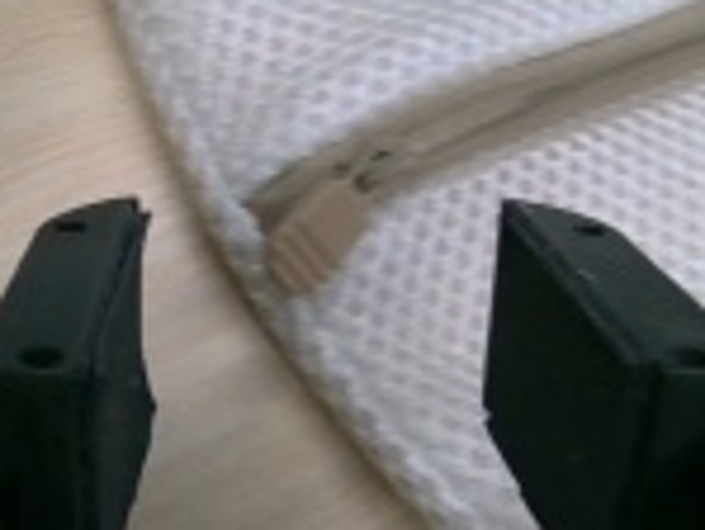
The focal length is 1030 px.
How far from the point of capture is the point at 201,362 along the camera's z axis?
0.149 m

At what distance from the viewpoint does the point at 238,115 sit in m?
0.161

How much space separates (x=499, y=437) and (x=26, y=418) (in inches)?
2.19

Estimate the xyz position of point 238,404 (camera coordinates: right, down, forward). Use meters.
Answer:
(-0.017, 0.020, 0.148)

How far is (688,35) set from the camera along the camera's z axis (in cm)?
18.7

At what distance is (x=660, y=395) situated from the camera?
80mm

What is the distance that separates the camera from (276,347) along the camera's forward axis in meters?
0.153

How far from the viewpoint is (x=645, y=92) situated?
0.184m

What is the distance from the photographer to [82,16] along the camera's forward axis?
173 millimetres

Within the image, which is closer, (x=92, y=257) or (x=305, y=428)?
(x=92, y=257)

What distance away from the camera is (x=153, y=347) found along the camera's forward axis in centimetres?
14.9

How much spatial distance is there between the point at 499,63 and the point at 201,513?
0.274ft

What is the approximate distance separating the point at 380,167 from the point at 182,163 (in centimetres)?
3.2

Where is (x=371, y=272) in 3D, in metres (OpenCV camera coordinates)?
(0.002, 0.001, 0.156)

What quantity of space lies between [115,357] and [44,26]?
0.098m

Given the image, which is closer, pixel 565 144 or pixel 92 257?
pixel 92 257
